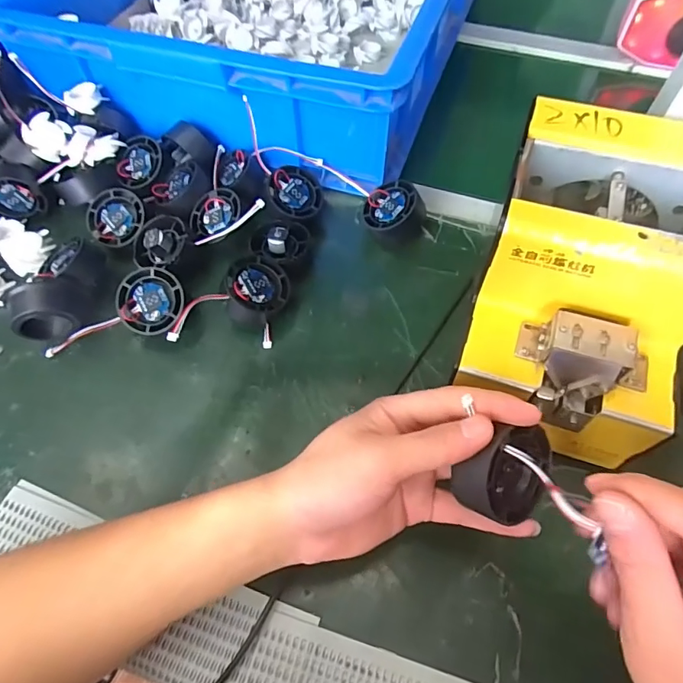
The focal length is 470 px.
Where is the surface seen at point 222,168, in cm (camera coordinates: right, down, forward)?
(-11.5, -16.7, 45.6)

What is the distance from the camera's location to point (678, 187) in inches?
11.47

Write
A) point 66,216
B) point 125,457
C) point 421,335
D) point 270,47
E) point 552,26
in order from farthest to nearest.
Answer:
point 552,26 > point 270,47 > point 66,216 > point 421,335 > point 125,457

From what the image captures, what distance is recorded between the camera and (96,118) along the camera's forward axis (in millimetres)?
463

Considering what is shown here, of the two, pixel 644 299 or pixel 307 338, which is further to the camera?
pixel 307 338

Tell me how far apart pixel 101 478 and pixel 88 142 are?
316 mm

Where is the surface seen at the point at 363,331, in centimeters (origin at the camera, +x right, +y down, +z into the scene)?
(1.8, -0.9, 38.9)

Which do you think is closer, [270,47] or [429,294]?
[429,294]

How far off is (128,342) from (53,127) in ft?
0.76

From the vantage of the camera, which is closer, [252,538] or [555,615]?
[252,538]

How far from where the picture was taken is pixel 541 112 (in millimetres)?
298

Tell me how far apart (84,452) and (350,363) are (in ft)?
0.68

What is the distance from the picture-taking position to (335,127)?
427mm

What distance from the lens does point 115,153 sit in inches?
17.97

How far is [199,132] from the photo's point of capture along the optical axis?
45.2 centimetres

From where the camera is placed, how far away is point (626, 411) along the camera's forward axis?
267mm

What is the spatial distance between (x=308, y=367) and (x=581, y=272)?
0.666 feet

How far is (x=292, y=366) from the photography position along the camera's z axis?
37.3 centimetres

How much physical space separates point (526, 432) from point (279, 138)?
35.0cm

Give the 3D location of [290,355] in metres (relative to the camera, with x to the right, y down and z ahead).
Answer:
(-0.041, 0.011, 0.379)

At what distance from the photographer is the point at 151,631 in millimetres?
248

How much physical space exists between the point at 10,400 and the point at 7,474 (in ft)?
0.19

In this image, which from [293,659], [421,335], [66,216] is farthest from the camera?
[66,216]
